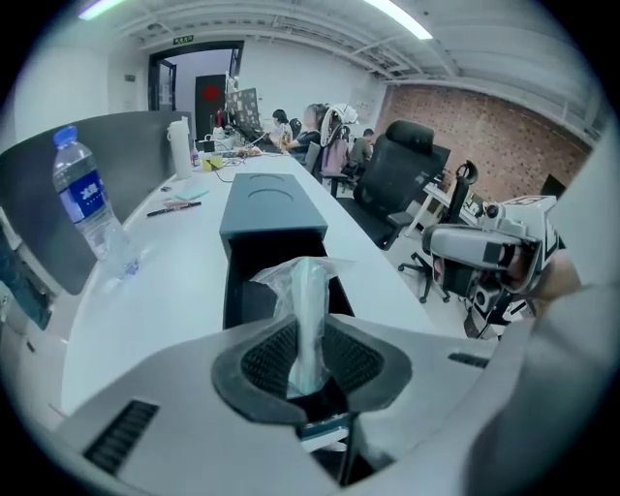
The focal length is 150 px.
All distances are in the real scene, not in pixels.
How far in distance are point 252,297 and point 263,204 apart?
14.2cm

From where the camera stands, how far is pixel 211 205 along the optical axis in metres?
0.316

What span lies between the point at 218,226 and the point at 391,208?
1.007m

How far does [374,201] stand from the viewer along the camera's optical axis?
101.4 cm

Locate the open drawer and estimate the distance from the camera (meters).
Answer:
(244, 281), 0.200 meters

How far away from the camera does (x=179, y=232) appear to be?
23.4cm

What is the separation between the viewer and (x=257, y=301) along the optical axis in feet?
0.593

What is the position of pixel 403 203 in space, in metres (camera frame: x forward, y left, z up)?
(0.836, -0.609, 0.280)

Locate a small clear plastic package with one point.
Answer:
(306,310)

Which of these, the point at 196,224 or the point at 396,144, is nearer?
the point at 196,224

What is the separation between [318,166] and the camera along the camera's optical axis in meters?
1.300

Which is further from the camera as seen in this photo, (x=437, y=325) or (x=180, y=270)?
(x=437, y=325)

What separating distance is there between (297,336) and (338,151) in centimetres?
160.2

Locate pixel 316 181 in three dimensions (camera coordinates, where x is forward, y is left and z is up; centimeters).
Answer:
(55.6, -2.6, 26.2)

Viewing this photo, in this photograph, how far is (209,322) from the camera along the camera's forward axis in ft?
0.478

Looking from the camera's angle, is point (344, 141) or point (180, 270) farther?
point (344, 141)

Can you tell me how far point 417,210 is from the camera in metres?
2.209

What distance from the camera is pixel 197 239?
23.2 cm

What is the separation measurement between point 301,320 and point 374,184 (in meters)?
1.139
